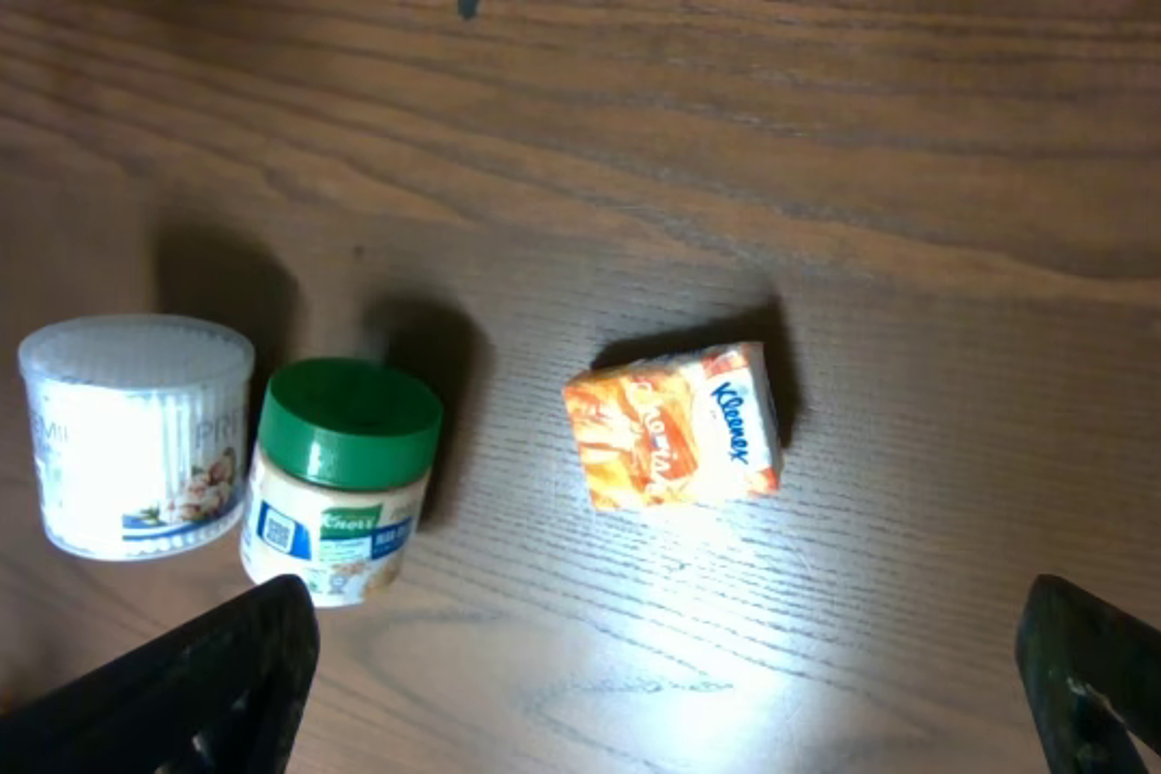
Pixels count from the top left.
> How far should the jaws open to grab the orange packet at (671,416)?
2.0 inches
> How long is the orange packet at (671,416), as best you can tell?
2.9 inches
